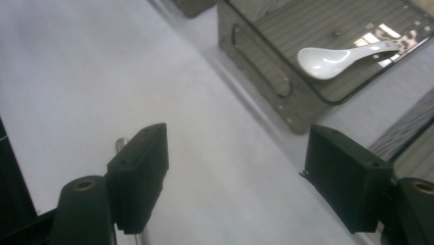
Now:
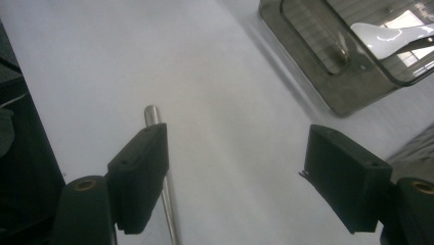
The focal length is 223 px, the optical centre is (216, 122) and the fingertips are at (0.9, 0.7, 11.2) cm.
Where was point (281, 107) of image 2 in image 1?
[244, 129]
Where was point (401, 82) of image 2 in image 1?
[332, 101]
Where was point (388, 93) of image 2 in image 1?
[327, 111]
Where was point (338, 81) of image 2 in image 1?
[289, 102]
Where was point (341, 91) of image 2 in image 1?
[293, 111]
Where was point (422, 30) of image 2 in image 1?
[368, 48]
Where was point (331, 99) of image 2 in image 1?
[288, 119]
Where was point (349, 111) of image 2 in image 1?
[305, 129]
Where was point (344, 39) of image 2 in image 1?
[283, 67]
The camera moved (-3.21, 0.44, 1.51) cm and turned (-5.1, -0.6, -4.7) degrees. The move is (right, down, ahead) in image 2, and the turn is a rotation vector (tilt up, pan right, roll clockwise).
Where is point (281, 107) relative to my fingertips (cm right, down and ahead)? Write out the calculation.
Same point in image 1: (244, 129)
Lens distortion: small
Corrected for the turn = (244, 129) rotated by (5.1, 0.6, 4.7) degrees = (247, 112)
Parallax in x = 247 - 281 = -34 px
Pixels from centre = 247 - 216 = 31 px
Depth = (focal length * move right - pixels from centre * move ahead) / parallax = (223 * (-3.21) - 31 * 1.51) / (-34) = (-715.83 - 46.81) / (-34) = -762.64 / (-34) = 22.4 cm
Right of the camera = (x - centre x) * depth / focal length = (281 - 216) * 22.4 / 223 = 6.5 cm
Down from the camera = (y - centre y) * depth / focal length = (107 - 122) * 22.4 / 223 = -1.5 cm
Offset = (right, down, depth) - fingertips = (6.5, -1.5, 22.4) - (0.9, 0.7, 11.2) = (5.6, -2.2, 11.2) cm
Between the fingers? no
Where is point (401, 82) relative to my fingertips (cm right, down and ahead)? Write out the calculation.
Same point in image 1: (332, 101)
Lens distortion: small
Corrected for the turn = (332, 101) rotated by (5.1, 0.6, 4.7) degrees = (338, 90)
Parallax in x = 338 - 401 = -63 px
Pixels from centre = 338 - 216 = 122 px
Depth = (focal length * move right - pixels from centre * move ahead) / parallax = (223 * (-3.21) - 122 * 1.51) / (-63) = (-715.83 - 184.22) / (-63) = -900.05 / (-63) = 14.3 cm
Right of the camera = (x - centre x) * depth / focal length = (401 - 216) * 14.3 / 223 = 11.9 cm
Down from the camera = (y - centre y) * depth / focal length = (82 - 122) * 14.3 / 223 = -2.6 cm
Offset = (right, down, depth) - fingertips = (11.9, -2.6, 14.3) - (0.9, 0.7, 11.2) = (11.0, -3.3, 3.1) cm
Between the fingers? no
